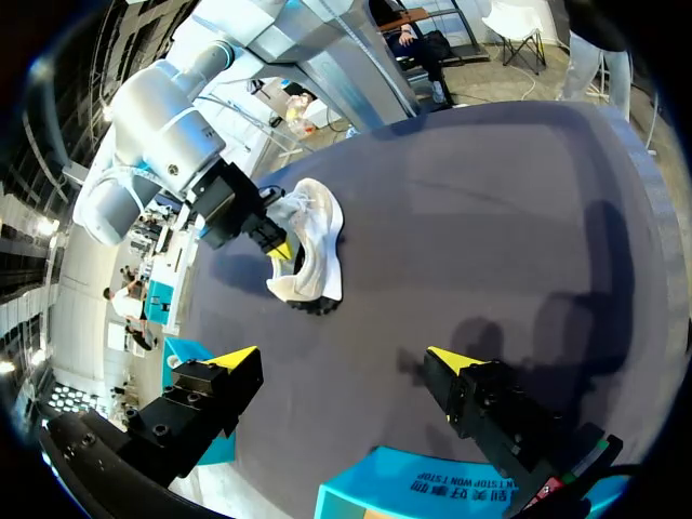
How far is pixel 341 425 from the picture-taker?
1.023ft

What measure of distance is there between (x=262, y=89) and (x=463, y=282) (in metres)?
3.27

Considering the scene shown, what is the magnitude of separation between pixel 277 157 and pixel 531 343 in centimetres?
292.0

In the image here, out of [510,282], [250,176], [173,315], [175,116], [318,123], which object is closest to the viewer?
[175,116]

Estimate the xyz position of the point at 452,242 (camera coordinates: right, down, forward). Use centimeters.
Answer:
(16.0, -3.2, 31.1)

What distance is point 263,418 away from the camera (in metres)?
0.41

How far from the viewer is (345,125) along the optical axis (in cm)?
192.1

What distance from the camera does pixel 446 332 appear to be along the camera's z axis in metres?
0.28

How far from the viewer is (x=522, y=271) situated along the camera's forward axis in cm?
23.7

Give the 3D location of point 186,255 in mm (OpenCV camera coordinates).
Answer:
(-1128, -64, 1358)

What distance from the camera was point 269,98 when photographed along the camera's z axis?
232.4 centimetres

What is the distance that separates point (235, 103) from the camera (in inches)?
98.81

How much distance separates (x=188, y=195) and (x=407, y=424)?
44.0 centimetres

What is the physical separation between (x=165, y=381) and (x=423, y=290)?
907 mm

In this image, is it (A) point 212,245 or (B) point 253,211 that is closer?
(A) point 212,245

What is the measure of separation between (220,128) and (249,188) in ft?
11.69

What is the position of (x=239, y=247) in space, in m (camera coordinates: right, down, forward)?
(-0.341, -0.057, 0.689)

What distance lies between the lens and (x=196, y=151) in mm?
204

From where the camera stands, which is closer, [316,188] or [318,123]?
[316,188]

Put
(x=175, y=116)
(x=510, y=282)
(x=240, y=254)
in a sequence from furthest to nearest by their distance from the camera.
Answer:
(x=240, y=254) > (x=510, y=282) > (x=175, y=116)

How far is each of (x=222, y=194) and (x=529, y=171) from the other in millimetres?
458

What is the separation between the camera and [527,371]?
19.4cm
